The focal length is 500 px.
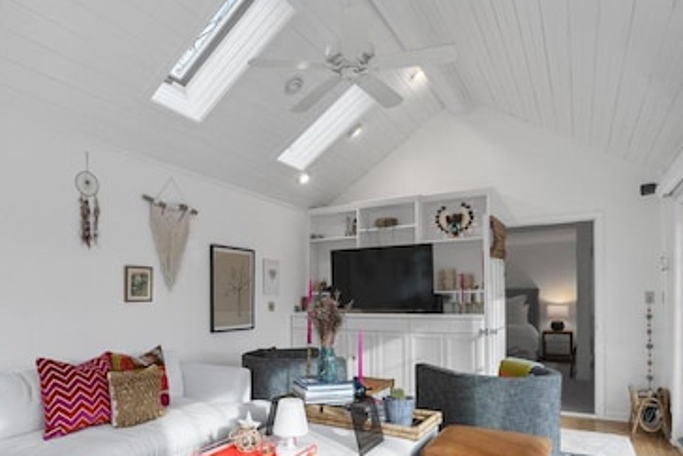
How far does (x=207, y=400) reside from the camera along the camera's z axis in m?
3.24

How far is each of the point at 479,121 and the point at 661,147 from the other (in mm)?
1756

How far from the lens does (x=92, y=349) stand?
320 centimetres

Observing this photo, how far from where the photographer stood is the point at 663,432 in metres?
4.14

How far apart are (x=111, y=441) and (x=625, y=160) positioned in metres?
4.82

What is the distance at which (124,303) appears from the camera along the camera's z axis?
3480 mm

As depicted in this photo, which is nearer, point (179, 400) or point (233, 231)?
point (179, 400)

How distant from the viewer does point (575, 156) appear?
505 cm

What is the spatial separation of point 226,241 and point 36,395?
225 cm

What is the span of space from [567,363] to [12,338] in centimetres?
722

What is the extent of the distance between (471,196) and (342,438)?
3.21m

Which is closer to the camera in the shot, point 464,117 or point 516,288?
point 464,117

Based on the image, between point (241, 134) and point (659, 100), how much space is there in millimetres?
2871

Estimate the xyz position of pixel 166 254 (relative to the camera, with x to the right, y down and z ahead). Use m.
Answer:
(-1.39, 0.23, 3.84)

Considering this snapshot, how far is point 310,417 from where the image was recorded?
2523 millimetres

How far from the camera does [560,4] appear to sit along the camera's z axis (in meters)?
2.81

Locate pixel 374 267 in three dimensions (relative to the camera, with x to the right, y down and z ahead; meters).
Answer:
(0.32, 0.44, 5.20)

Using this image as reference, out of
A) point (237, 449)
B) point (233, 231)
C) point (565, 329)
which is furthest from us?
point (565, 329)

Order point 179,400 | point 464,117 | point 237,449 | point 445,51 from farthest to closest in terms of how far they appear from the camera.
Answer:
1. point 464,117
2. point 179,400
3. point 445,51
4. point 237,449

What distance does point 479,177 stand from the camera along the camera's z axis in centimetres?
540

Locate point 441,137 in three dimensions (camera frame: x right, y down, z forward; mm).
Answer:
(1045, -913, 5595)

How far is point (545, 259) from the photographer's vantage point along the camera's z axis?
7994 mm

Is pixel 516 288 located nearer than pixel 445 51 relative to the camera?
No
